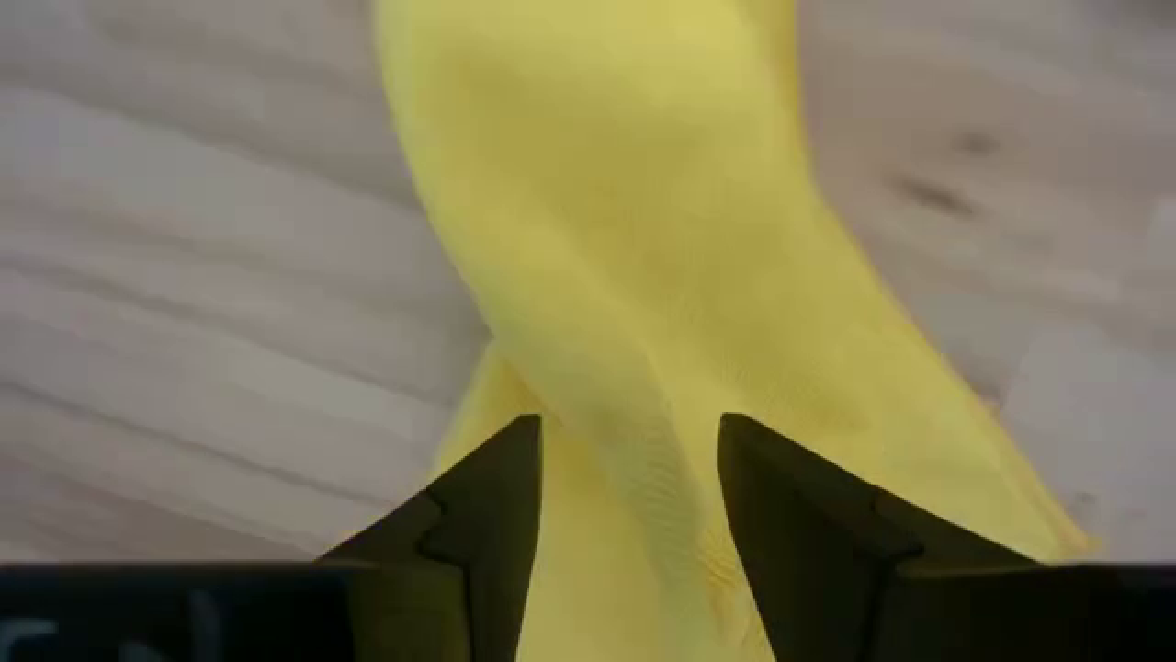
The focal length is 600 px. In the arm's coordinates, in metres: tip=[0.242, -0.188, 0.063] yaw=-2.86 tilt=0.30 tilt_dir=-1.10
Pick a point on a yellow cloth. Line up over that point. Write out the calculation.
Yellow cloth: pixel (616, 368)
Spot straight below the gripper: (639, 389)
Error right in the picture ≈ -0.007 m
Error up in the picture ≈ 0.006 m
Picture right, in the arm's axes = (cos(yaw), sin(yaw)) = (cos(-2.86), sin(-2.86)) = (-0.961, -0.278)
Picture up, in the arm's axes = (-sin(yaw), cos(yaw)) = (0.278, -0.961)
Move = error right × picture right + error up × picture up = -0.007 × (-0.961, -0.278) + 0.006 × (0.278, -0.961) = (0.008, -0.004) m
Goal = tip + move = (0.242, -0.188) + (0.008, -0.004) = (0.250, -0.192) m
Distance to move = √(0.008² + (-0.004)²) = 0.009 m
Lined up before the move (within 0.02 m)? 0.009 < 0.02, so yes
